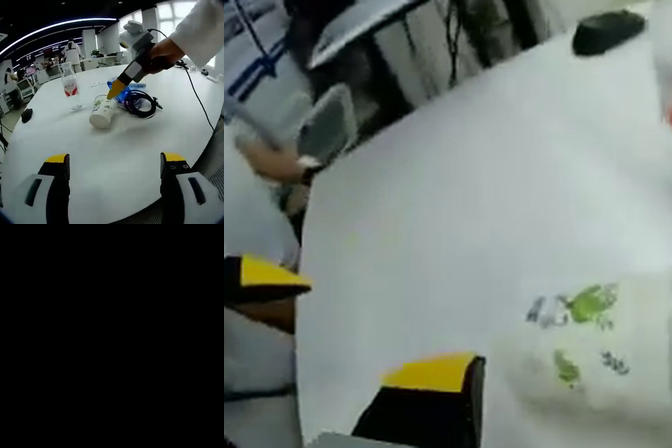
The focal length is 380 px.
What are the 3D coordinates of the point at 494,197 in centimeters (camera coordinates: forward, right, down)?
(31.7, 3.9, -2.2)

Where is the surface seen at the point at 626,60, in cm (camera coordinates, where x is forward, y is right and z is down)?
(35.7, 18.7, -18.1)

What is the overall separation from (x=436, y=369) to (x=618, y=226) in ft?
0.591

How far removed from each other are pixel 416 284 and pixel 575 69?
29.0 cm

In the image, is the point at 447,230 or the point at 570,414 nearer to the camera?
the point at 570,414

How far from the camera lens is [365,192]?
17.12 inches

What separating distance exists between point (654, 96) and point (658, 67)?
0.163 metres

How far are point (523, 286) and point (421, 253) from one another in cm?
10.2

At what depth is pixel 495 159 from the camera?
34.9cm

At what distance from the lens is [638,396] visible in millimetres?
125

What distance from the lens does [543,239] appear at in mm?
264

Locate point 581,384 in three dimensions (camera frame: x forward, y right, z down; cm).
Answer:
(14.2, 4.9, 6.7)

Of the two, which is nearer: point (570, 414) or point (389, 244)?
point (570, 414)

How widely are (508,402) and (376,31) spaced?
43.6cm

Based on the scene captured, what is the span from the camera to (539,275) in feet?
0.807

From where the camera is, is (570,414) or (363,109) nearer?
(570,414)

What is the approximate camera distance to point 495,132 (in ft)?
1.241

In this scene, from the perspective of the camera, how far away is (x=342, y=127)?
1.408 m

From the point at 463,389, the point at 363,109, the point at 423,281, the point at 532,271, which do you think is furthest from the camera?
the point at 363,109

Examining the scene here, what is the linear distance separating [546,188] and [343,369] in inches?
8.69

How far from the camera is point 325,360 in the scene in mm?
304

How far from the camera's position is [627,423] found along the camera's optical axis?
0.160 meters

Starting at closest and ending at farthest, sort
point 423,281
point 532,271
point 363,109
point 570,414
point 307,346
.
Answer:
point 570,414 → point 532,271 → point 423,281 → point 307,346 → point 363,109
